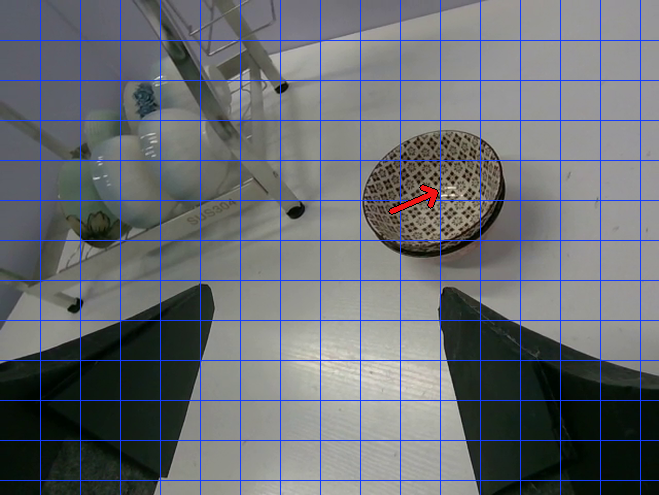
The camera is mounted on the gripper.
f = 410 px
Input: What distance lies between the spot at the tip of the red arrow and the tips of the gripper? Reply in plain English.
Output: It's 26.6 centimeters.
